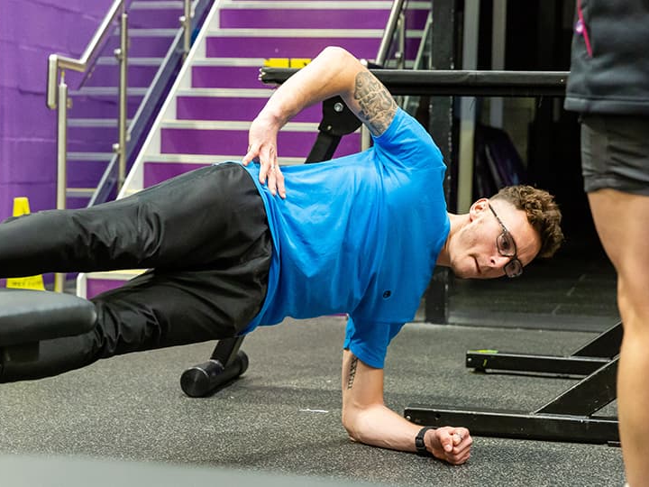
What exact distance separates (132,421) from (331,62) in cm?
109

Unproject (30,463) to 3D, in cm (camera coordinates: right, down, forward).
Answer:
(-19, 15, 64)

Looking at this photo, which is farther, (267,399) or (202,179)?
(267,399)

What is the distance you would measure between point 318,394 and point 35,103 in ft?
7.52

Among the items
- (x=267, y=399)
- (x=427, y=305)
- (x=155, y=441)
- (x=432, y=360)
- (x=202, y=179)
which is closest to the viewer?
(x=202, y=179)

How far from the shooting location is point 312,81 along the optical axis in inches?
85.2

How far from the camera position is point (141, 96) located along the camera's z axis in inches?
188

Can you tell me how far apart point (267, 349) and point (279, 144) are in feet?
5.13

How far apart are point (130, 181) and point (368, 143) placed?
1.22 m

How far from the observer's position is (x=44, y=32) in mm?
4490

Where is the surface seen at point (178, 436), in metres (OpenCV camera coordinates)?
(-0.37, 0.48, 2.42)

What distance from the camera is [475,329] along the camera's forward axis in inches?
168

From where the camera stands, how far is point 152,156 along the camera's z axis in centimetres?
480

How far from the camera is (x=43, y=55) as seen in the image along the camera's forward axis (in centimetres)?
449

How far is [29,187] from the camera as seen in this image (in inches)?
175

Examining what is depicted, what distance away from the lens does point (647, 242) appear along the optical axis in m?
1.25

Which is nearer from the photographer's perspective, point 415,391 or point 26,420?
point 26,420

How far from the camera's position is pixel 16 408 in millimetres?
2668

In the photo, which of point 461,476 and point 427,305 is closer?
point 461,476

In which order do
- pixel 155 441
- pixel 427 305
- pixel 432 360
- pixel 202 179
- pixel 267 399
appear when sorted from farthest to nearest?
pixel 427 305 > pixel 432 360 > pixel 267 399 > pixel 155 441 > pixel 202 179

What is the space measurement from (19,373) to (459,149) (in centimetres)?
316

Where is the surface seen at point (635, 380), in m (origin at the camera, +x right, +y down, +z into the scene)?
(0.40, 0.18, 1.28)

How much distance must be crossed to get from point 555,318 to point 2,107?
8.68ft
